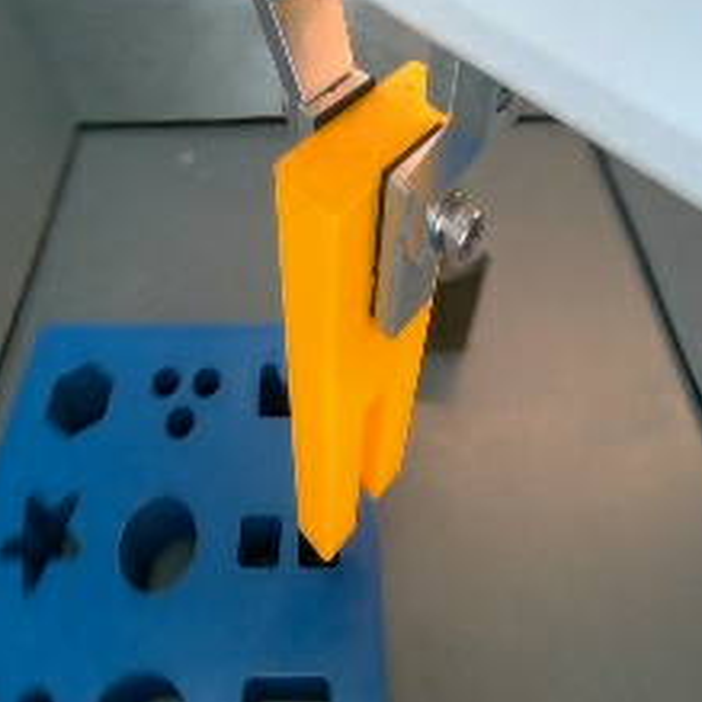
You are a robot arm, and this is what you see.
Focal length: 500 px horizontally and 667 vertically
Guess how far the point at x=46, y=453 is from the lens. Measure in inches. Leave out the unit.
11.6
Estimate how far from the lens the point at x=206, y=485 is. Measure in inches. Leave out the unit.
11.3
How far away from the viewer does the point at x=617, y=274 sit? Measure in inches. Leave out the unit.
17.5
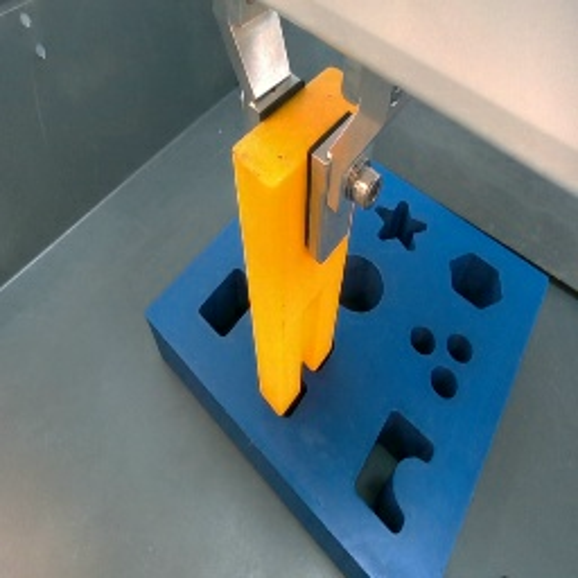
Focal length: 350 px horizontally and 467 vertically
Guess how far the point at x=299, y=68 is from the lens. Measure in inches. Leave out the unit.
17.2
Estimate how far from the lens the point at x=263, y=434 is. Measure in inches. Leave out the unit.
8.8
How far away from the viewer does the point at x=432, y=179 sit? Measure in inches. Leave out the unit.
15.2
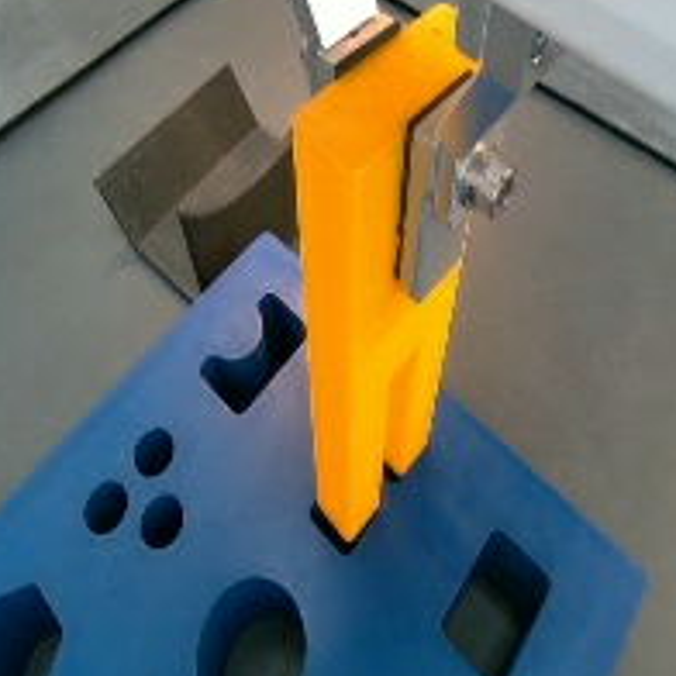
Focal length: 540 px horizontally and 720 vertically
Guess how far the point at x=167, y=532 is from the lens. Measure in inches. Leave out the unit.
9.9
Estimate how far from the lens the point at x=43, y=177 is. Measure in inches. Leave out the unit.
16.1
How far away from the viewer does the point at x=636, y=305 sit? Measure in inches. Leave out the unit.
13.3
